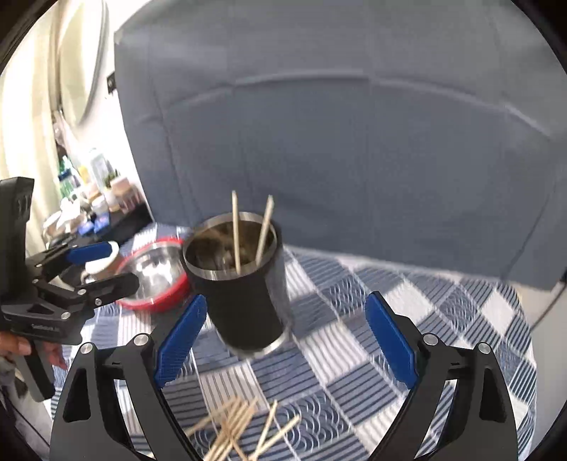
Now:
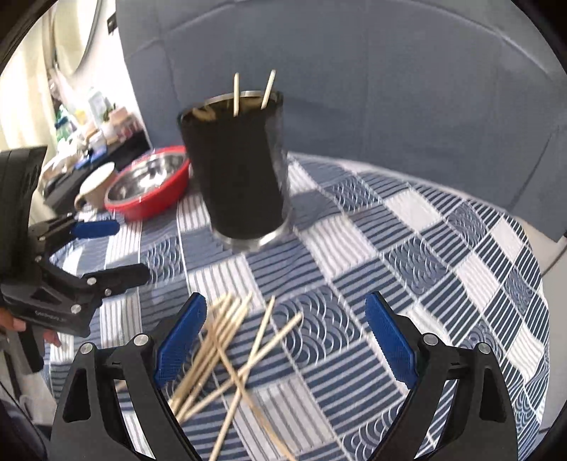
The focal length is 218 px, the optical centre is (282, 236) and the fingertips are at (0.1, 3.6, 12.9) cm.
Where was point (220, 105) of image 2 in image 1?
[221, 226]
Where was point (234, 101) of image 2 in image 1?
[234, 224]
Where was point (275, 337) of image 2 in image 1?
[278, 432]
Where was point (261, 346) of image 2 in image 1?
[267, 438]
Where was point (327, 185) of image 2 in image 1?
[325, 287]
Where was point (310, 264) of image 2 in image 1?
[307, 372]
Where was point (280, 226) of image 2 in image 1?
[280, 335]
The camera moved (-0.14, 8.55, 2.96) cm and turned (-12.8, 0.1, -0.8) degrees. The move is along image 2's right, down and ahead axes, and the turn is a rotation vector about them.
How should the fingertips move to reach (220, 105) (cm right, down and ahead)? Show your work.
Same point in image 1: (221, 226)
Lens distortion: too large to triangulate
Depth ≈ 21.3 cm
Right of the camera ≈ -7.2 cm
Down from the camera ≈ -15.2 cm
Offset = (right, down, depth) - fingertips = (-7.2, -15.2, 21.3) - (0.1, 3.6, 12.9) = (-7.3, -18.8, 8.4) cm
Would the fingertips close on that exact spot? no
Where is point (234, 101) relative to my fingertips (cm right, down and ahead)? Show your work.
Same point in image 1: (234, 224)
Lens distortion: too large to triangulate
Depth ≈ 21.1 cm
Right of the camera ≈ -5.5 cm
Down from the camera ≈ -15.4 cm
Offset = (right, down, depth) - fingertips = (-5.5, -15.4, 21.1) - (0.1, 3.6, 12.9) = (-5.6, -19.0, 8.2) cm
Would the fingertips close on that exact spot? no
